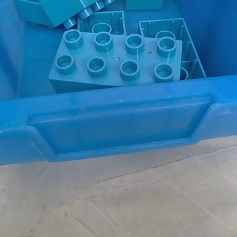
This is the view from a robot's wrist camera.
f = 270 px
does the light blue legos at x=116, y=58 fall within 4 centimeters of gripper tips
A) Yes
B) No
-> B) No
